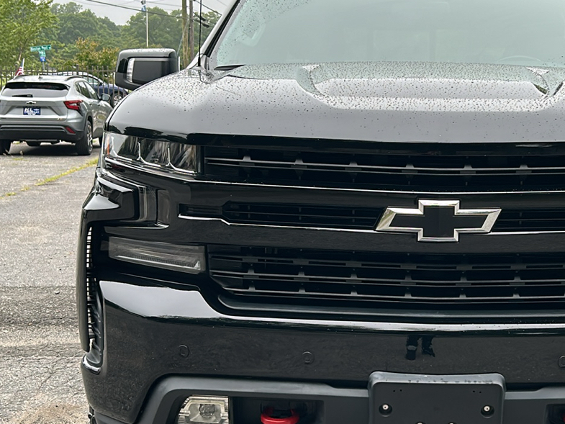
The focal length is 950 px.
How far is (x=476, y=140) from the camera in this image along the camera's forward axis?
2334 mm

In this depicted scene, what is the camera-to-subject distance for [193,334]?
2459 mm

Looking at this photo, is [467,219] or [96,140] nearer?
[467,219]

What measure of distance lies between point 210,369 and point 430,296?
59 centimetres

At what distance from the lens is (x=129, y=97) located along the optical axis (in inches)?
110

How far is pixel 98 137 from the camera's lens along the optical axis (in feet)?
69.2

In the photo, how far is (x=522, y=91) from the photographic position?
8.87ft

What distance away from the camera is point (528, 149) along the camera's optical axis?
7.67 feet

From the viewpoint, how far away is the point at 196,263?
98.5 inches

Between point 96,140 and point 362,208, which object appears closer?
point 362,208

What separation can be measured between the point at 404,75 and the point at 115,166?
35.8 inches

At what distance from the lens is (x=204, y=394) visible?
2.46 meters

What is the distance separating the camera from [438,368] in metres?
2.36

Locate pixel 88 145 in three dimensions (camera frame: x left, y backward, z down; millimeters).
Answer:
(3935, -20181, -1375)

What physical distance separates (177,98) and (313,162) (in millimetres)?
502

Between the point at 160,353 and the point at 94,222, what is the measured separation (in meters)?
0.40

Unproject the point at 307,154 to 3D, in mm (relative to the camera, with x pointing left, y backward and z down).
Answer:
(-64, -2411, -145)

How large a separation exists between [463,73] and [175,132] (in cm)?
102

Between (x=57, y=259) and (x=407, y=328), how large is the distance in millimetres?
5898

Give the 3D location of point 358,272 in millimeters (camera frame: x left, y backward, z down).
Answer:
(-196, -2446, 155)
